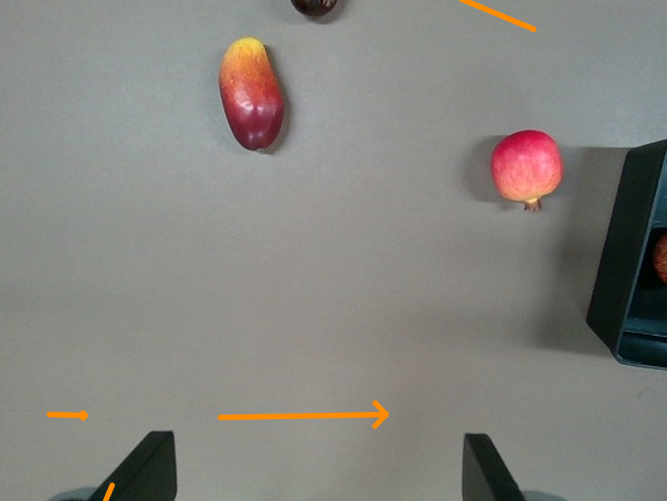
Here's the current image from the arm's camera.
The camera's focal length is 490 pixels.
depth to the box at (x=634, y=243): 49.8 cm.
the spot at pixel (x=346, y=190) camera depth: 60.4 cm.
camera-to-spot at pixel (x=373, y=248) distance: 61.3 cm.
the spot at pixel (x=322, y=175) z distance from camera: 60.5 cm.
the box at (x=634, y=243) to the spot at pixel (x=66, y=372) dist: 73.6 cm.
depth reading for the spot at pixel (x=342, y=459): 66.3 cm.
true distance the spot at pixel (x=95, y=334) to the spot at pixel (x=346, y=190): 39.5 cm.
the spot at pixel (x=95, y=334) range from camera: 67.0 cm.
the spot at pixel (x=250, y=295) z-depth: 63.9 cm.
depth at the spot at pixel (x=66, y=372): 68.4 cm.
